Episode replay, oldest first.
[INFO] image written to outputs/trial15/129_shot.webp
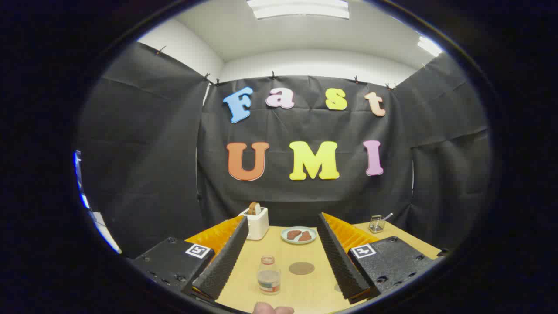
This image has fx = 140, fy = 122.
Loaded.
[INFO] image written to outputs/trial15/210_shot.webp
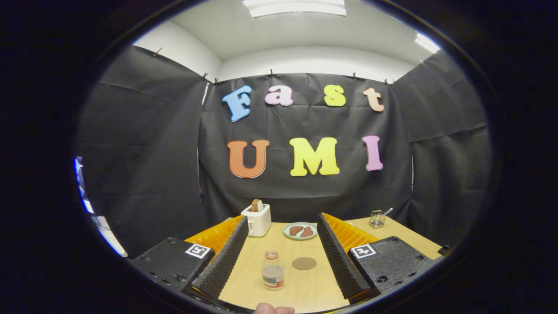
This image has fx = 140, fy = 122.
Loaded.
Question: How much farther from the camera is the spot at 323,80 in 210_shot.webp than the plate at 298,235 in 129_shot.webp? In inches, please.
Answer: 14 in

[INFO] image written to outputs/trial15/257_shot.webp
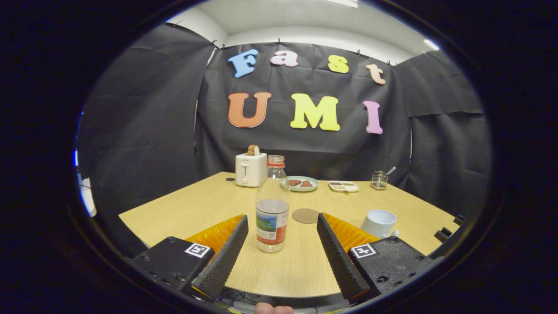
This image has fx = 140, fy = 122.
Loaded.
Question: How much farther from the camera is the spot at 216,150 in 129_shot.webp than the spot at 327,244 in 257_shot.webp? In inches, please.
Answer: 35 in

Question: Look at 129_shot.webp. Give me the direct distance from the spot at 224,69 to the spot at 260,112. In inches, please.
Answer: 55 in

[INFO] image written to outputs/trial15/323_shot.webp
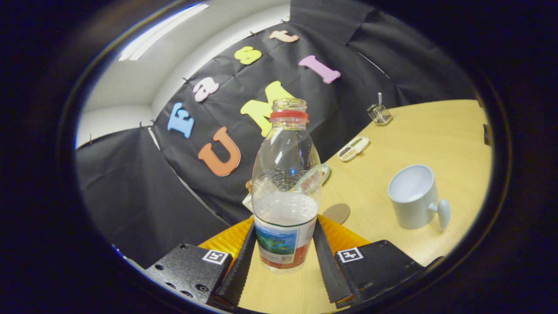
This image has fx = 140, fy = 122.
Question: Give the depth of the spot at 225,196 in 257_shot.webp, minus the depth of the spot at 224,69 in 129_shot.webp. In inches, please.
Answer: -40 in

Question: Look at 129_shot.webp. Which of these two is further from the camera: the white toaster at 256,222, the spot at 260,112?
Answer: The spot at 260,112

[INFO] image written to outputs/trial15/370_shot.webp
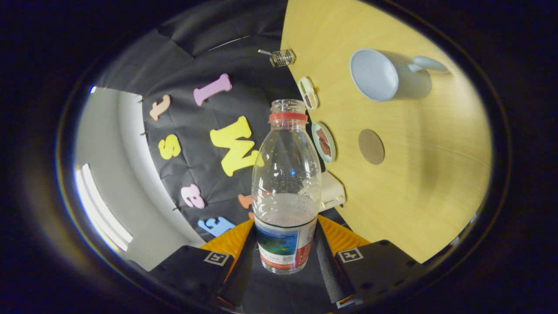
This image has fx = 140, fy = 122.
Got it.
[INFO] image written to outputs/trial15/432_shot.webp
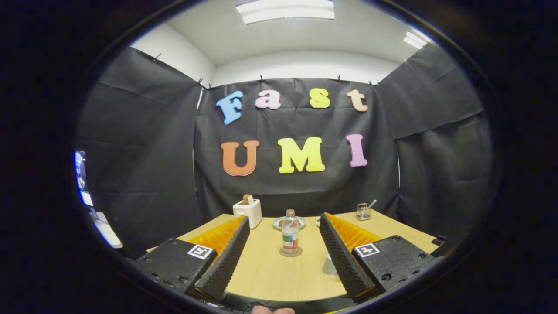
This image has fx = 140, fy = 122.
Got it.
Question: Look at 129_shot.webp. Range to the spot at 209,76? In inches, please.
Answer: 44 in

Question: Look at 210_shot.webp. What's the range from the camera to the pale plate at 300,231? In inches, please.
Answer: 28 in

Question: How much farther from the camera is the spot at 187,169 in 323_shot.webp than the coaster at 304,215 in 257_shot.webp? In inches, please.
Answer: 18 in

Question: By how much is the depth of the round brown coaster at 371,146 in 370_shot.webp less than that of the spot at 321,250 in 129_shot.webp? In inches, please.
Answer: 9 in

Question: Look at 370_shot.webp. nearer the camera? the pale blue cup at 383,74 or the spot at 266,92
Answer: The pale blue cup at 383,74

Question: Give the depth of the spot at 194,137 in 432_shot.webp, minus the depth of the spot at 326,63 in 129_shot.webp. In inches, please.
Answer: -9 in

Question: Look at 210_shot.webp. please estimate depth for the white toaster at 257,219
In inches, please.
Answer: 26 in

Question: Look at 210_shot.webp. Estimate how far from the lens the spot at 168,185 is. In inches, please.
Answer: 27 in

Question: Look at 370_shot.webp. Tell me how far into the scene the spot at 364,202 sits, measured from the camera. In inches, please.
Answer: 17 in

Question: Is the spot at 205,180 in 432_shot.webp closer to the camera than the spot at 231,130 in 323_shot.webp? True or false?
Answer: False

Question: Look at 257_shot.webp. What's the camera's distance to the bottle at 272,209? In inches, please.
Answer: 8 in

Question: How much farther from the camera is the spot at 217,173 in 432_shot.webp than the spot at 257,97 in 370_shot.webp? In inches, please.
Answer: 11 in

